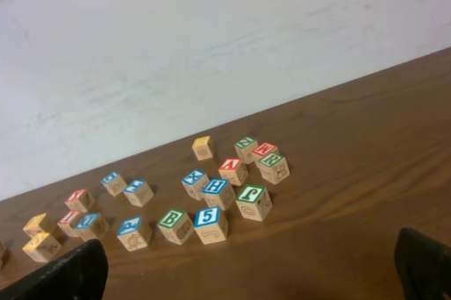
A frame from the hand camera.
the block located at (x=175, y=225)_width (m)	0.04
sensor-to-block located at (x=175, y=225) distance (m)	0.34
